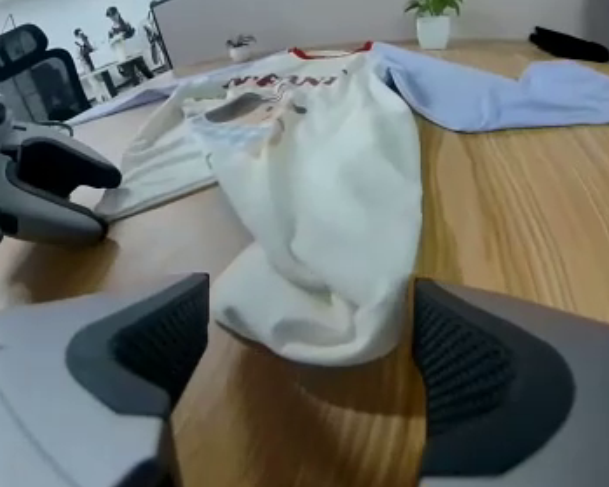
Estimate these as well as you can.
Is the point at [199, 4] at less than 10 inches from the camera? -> nope
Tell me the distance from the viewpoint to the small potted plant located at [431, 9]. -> In this image, the depth of the small potted plant located at [431, 9] is roughly 13.0 inches.
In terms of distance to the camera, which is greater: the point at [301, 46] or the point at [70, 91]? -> Given the point at [301, 46] and the point at [70, 91], the farther one from the lens is the point at [70, 91].
